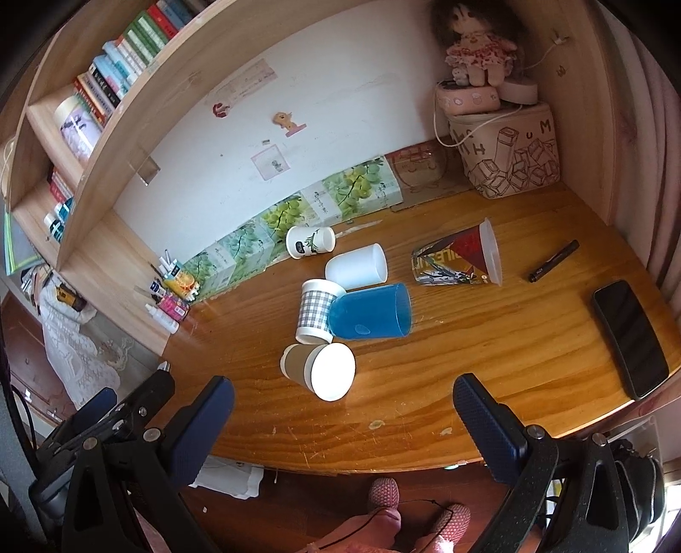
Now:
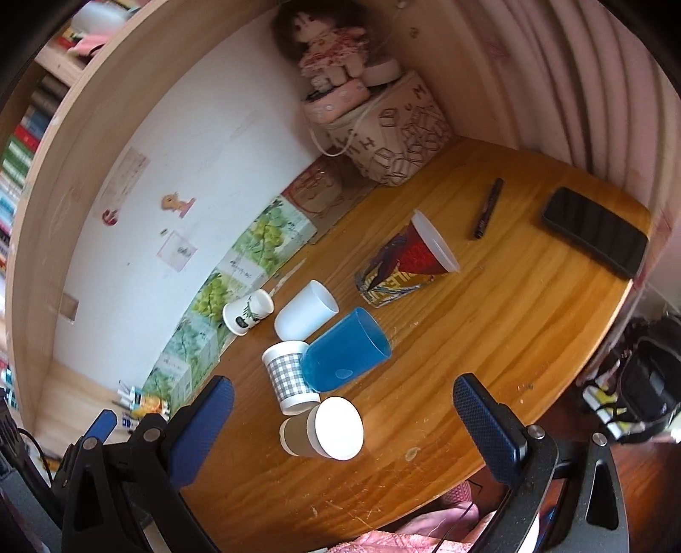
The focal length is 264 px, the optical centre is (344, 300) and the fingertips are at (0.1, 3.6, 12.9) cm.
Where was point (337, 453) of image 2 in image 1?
[320, 392]
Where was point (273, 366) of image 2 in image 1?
[308, 295]
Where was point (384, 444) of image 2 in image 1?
[360, 405]
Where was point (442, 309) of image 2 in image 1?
[469, 321]
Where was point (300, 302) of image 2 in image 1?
[358, 256]
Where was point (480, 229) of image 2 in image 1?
[536, 274]
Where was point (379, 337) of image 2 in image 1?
[406, 317]
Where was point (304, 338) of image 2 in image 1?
[346, 287]
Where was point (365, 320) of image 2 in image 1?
[401, 295]
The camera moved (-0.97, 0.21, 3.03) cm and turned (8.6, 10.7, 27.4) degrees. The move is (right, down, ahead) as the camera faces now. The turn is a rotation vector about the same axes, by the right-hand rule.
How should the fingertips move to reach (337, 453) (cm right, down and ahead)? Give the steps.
In image 1: (320, 392)
Lens distortion: too large to triangulate
Estimated depth ≈ 23.3 cm
Right of the camera ≈ -0.7 cm
Down from the camera ≈ 15.4 cm
From the fingertips = (right, down, depth) - fingertips = (-0.7, 15.4, 23.3) - (0.1, 3.6, 12.9) = (-0.8, 11.8, 10.4) cm
Would the fingertips close on that exact spot? no
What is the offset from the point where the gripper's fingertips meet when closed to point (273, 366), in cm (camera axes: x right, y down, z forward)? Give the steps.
In image 1: (308, 295)
Lens distortion: small
Corrected for the turn = (308, 295) rotated by (-8.6, -10.7, -27.4) degrees = (268, 364)
Disparity in x = 268 - 273 = -5 px, too small to triangulate
Estimated depth ≈ 32.1 cm
Right of the camera ≈ -9.2 cm
Down from the camera ≈ 8.4 cm
From the fingertips = (right, down, depth) - fingertips = (-9.2, 8.4, 32.1) - (0.1, 3.6, 12.9) = (-9.3, 4.8, 19.2) cm
Would the fingertips close on that exact spot? no
